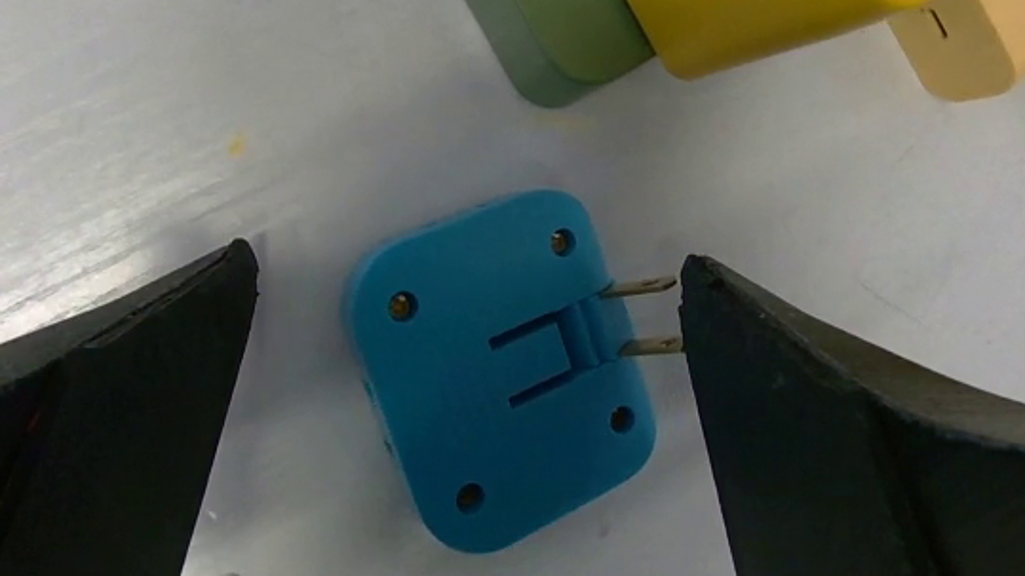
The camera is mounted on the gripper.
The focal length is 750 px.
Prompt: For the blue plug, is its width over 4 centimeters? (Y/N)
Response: Y

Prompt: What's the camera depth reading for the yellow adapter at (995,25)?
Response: Seen from the camera, the yellow adapter at (995,25) lies at a depth of 16.4 centimeters.

